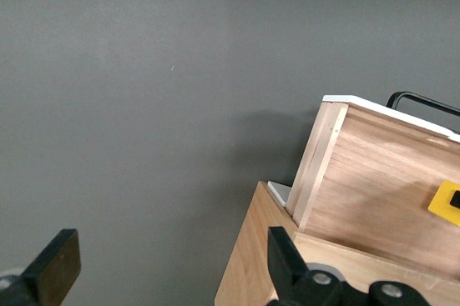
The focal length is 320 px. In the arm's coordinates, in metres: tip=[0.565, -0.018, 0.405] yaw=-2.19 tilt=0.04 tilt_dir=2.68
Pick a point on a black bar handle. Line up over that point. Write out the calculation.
Black bar handle: pixel (396, 97)
Where the gripper would land: (188, 132)
Error right in the image ≈ 0.282 m
Error up in the image ≈ 0.061 m
Image right, in the arm's axes = (cos(yaw), sin(yaw)) = (cos(-2.19), sin(-2.19)) = (-0.580, -0.814)
Image up, in the arm's axes = (-sin(yaw), cos(yaw)) = (0.814, -0.580)
Move = error right × image right + error up × image up = 0.282 × (-0.580, -0.814) + 0.061 × (0.814, -0.580) = (-0.114, -0.265) m
New position = tip + move = (0.565, -0.018) + (-0.114, -0.265) = (0.451, -0.283) m
Length of the move = √((-0.114)² + (-0.265)²) = 0.288 m
Already lined up (within 0.02 m)? 0.288 ≥ 0.02, so no
